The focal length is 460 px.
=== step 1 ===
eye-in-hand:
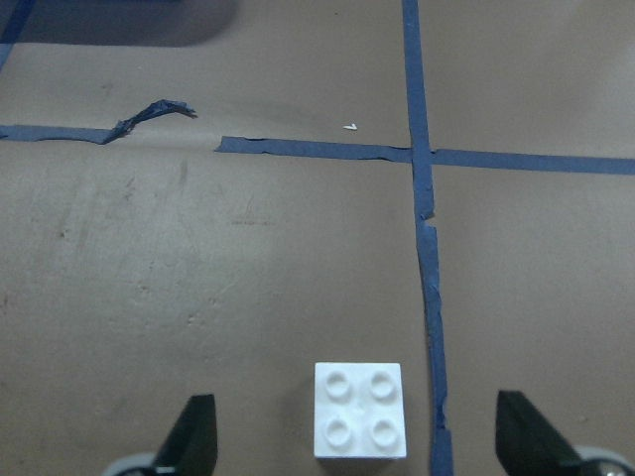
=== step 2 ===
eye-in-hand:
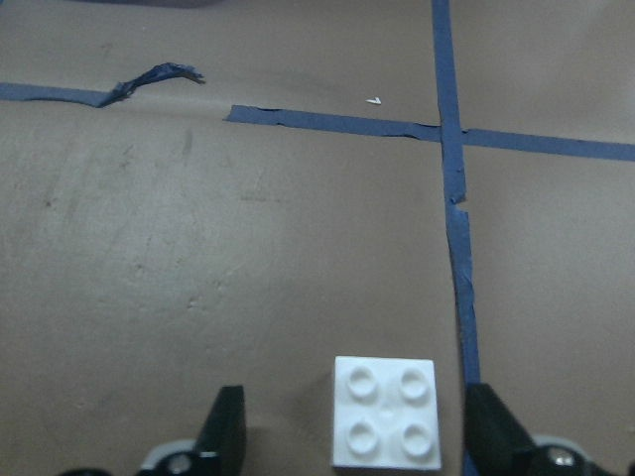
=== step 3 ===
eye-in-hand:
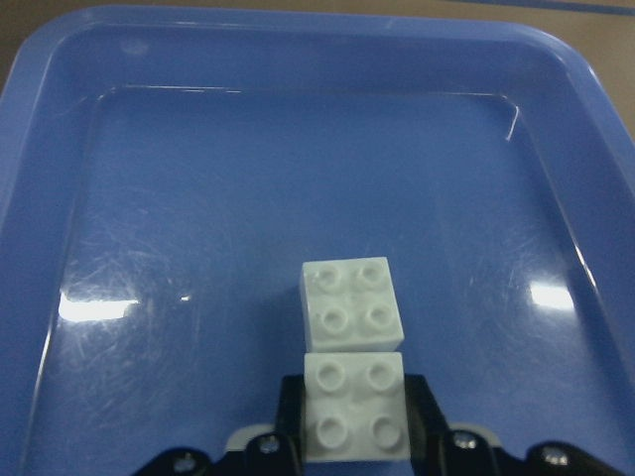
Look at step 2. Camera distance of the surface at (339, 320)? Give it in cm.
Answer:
17.4 centimeters.
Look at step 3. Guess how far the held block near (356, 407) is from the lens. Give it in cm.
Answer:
Around 14.1 centimeters.
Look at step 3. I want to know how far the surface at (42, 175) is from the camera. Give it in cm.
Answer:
Depth: 17.7 centimeters.
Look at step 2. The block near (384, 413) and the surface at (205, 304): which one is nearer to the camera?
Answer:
The block near (384, 413) is nearer.
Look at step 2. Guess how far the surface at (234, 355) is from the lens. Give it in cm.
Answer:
16.5 centimeters.
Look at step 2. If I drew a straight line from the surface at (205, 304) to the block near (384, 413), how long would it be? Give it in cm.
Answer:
About 7.7 centimeters.
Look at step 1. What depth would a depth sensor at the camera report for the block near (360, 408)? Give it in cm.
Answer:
16.3 centimeters from the camera.
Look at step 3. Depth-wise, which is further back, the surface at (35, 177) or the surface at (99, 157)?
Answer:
The surface at (99, 157).
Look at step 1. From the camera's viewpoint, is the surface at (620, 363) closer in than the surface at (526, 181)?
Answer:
Yep
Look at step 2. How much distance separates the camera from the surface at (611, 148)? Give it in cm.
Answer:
The camera is 22.0 centimeters from the surface at (611, 148).
